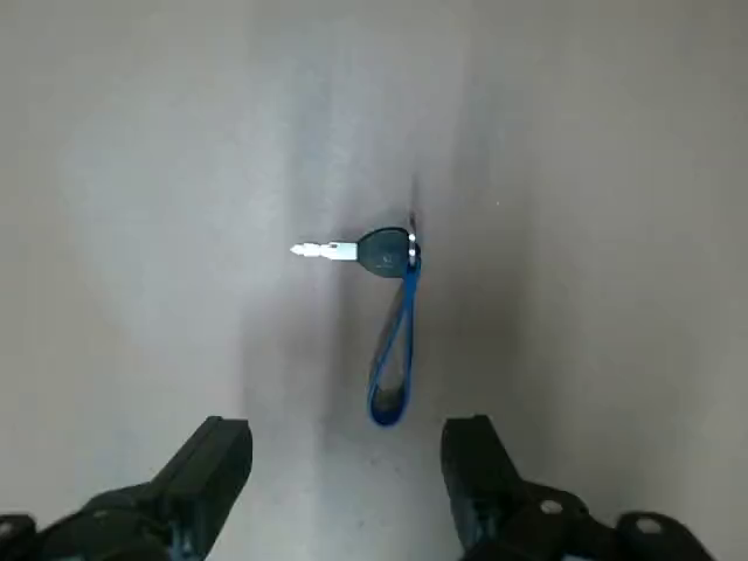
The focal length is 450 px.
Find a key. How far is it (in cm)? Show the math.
Position in the image: (386, 251)
Edge pixels: (293, 252), (417, 252)
Size in the image = 417 - 293 = 124 px
Real size ~ 6.7 cm
Depth = focal length * real size / size in the image = 450 * 6.7 / 124 = 24.3 cm
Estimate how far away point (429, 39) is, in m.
0.232
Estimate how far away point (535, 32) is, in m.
0.233
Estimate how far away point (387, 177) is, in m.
0.241
